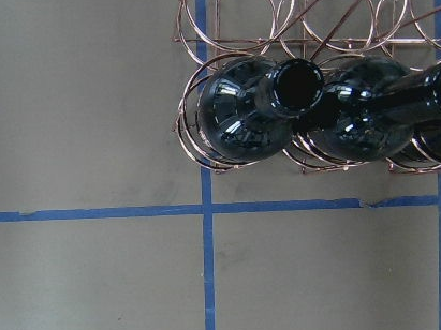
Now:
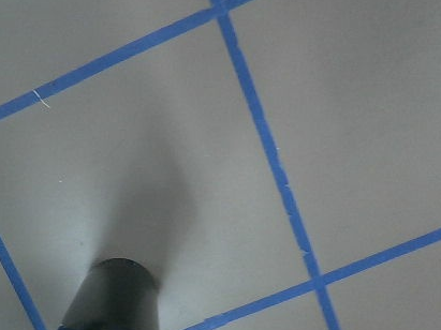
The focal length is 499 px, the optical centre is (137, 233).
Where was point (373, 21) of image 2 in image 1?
[73, 271]
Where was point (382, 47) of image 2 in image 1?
[74, 291]
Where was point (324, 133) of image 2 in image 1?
out of view
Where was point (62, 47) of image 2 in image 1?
out of view
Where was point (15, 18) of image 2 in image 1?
out of view
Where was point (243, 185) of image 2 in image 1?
out of view
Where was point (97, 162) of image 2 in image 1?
out of view
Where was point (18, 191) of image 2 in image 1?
out of view
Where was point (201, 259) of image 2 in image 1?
out of view
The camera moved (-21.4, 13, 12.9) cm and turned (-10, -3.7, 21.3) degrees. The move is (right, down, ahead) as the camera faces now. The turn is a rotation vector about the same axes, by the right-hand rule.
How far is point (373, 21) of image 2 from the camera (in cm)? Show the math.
In image 1: (73, 271)
Lens distortion: small
Corrected for the turn = (73, 271) rotated by (10, 3.7, -21.3) degrees = (107, 200)
Shift in x = 107 - 373 = -266 px
Pixels from centre = 107 - 137 = -30 px
Depth = (focal length * move right - pixels from centre * move ahead) / shift = (499 * (-21.4) - (-30) * 12.9) / (-266) = (-10678.6 - (-387)) / (-266) = -10291.6 / (-266) = 38.7 cm
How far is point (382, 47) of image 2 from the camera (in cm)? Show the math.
In image 1: (74, 291)
Lens distortion: small
Corrected for the turn = (74, 291) rotated by (10, 3.7, -21.3) degrees = (115, 218)
Shift in x = 115 - 382 = -267 px
Pixels from centre = 115 - 137 = -22 px
Depth = (focal length * move right - pixels from centre * move ahead) / shift = (499 * (-21.4) - (-22) * 12.9) / (-267) = (-10678.6 - (-283.8)) / (-267) = -10394.8 / (-267) = 38.9 cm
